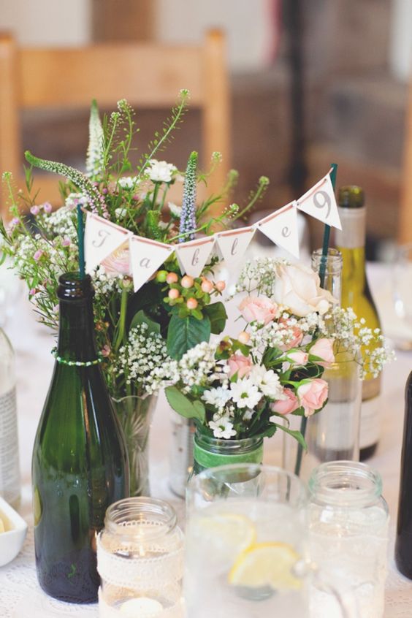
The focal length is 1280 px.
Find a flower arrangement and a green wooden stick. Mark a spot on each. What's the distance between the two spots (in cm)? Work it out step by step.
Flower arrangement: pixel (269, 355), depth ≈ 117.0 cm
Green wooden stick: pixel (323, 281), depth ≈ 126.5 cm
Gap in the image plane ≈ 9.0 cm
Depth gap = 126.5 − 117.0 = 9.5 cm
Total distance = √(gap in the image plane² + depth gap²) = √(9.0² + 9.5²) = 13.1 cm
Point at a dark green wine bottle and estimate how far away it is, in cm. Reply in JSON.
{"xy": [76, 454], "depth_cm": 119.5}
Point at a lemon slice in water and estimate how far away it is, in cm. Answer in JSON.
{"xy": [266, 567], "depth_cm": 102.2}
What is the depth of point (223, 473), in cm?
108.8
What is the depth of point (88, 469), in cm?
119.6
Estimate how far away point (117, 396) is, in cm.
128.1
